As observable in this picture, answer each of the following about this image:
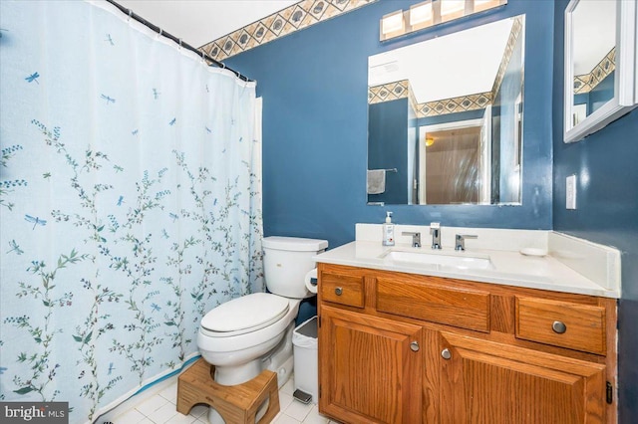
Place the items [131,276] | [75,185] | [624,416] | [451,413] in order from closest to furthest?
1. [624,416]
2. [451,413]
3. [75,185]
4. [131,276]

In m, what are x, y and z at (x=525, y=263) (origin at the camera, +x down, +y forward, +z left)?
(0.19, 0.97, -0.78)

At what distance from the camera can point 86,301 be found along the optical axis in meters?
1.08

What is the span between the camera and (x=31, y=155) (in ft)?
3.08

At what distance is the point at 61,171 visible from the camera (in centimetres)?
101

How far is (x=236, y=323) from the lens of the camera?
120cm

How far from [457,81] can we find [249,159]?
1.36 meters

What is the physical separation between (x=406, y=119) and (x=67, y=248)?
169cm

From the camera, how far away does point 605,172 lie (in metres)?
0.73

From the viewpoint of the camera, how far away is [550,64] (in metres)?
1.14

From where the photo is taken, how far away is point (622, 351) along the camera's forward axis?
0.66 metres

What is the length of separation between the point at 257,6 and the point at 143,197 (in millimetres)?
1442

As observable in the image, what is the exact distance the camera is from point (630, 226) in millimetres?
627

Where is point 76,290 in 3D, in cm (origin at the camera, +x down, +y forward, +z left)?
(32, 105, 99)

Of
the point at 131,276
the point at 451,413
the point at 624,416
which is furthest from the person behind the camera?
the point at 131,276

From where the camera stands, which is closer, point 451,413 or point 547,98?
point 451,413

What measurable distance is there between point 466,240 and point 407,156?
0.54m

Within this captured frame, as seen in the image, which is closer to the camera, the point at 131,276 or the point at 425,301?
the point at 425,301

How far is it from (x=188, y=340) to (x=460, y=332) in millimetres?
1439

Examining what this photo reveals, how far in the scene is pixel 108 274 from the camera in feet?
3.80

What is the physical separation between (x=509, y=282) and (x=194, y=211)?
152 cm

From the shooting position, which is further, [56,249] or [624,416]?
[56,249]

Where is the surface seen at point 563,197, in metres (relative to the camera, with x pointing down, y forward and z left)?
(-0.06, 1.02, -0.97)
